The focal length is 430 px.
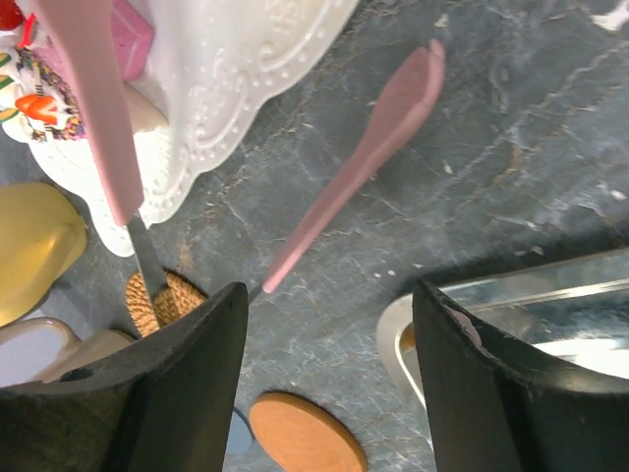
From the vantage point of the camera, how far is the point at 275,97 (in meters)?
0.174

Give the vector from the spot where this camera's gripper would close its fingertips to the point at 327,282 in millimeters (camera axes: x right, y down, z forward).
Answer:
(2, 4, 61)

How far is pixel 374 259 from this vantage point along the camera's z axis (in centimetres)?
18.9

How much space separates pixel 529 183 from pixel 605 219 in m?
0.026

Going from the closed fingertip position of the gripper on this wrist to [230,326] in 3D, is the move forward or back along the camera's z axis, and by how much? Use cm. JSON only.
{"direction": "back", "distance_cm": 3.0}

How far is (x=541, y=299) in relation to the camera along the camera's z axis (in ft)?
0.493

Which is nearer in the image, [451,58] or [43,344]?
[451,58]

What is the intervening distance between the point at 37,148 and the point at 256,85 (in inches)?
6.14

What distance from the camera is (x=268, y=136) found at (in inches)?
7.30

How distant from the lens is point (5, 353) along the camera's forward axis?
0.367 meters

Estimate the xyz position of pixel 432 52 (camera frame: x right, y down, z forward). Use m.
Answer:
(0.038, -0.059, 0.136)

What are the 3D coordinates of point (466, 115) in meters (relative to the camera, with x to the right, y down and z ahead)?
(0.051, -0.040, 0.139)

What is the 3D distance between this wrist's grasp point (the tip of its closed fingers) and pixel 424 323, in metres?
0.039

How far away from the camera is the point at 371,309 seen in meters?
0.204

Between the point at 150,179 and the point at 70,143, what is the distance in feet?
0.186

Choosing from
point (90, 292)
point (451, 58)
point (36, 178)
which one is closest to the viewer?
point (451, 58)

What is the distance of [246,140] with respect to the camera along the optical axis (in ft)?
0.633

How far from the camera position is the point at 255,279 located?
0.780 feet

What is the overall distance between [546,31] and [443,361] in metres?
0.097

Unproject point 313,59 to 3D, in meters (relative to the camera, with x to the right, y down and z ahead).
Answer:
(0.000, -0.055, 0.132)

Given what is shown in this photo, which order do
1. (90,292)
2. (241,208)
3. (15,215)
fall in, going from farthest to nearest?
(90,292)
(15,215)
(241,208)

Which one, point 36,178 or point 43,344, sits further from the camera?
point 43,344

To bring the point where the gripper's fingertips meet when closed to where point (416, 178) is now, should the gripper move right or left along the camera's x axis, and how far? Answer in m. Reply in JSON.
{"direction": "right", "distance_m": 0.034}

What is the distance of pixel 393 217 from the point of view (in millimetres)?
173

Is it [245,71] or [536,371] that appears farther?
[245,71]

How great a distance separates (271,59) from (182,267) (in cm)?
16.1

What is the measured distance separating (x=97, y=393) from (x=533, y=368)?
0.070 metres
